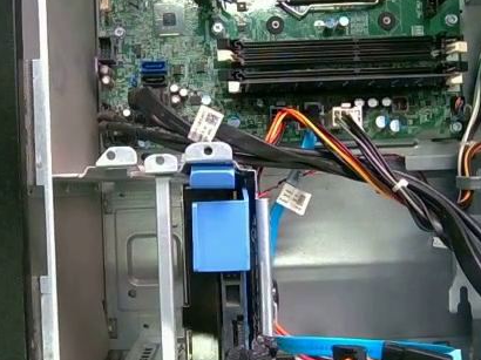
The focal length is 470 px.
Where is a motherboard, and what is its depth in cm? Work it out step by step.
Position in the image: (245, 7)
Edges: (99, 21), (460, 21)
Apparent span = 460 - 99 = 361 px
Actual span ~ 24.4 cm
Distance = focal length * actual span / apparent span = 470 * 24.4 / 361 = 31.8 cm
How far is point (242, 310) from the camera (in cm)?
17.8
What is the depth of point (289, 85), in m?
0.289
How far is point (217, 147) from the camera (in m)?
0.172
